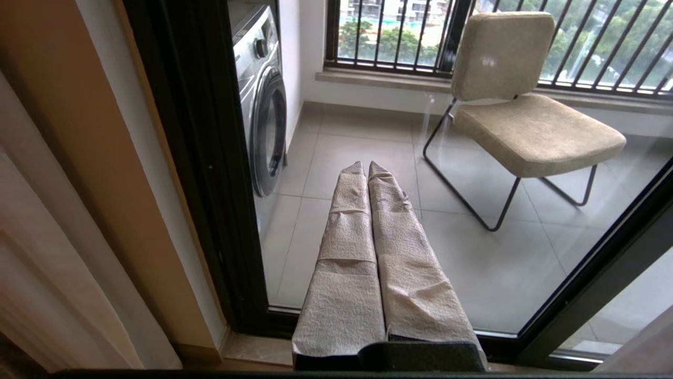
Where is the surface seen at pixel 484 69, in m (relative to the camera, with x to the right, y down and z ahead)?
(0.701, -0.630, 1.649)

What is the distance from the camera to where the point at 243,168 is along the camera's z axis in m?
0.756

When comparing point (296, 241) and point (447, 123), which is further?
point (447, 123)

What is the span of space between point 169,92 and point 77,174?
224mm

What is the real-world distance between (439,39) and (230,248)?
186.0 centimetres

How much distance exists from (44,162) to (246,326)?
0.836m

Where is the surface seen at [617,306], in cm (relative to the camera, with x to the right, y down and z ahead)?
(110.4, 41.8, 136.2)

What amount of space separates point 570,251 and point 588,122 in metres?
0.621

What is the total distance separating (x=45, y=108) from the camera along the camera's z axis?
20.28 inches

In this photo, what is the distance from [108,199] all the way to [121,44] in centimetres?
29.5

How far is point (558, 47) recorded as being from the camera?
2.002 m

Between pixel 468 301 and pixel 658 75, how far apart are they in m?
1.975

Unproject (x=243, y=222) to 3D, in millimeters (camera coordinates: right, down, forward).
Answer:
(-245, 57, 877)

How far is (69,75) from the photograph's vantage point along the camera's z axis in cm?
48.1

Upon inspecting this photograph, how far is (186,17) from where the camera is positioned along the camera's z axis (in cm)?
55.0

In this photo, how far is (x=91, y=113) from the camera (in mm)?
521

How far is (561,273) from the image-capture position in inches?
57.62

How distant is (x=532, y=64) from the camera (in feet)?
5.703

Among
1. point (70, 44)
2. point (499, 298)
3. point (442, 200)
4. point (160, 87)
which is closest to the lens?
point (70, 44)

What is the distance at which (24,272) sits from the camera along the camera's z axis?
581 millimetres

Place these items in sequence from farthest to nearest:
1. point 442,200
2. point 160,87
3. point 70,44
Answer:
point 442,200, point 160,87, point 70,44

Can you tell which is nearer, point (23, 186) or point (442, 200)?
point (23, 186)
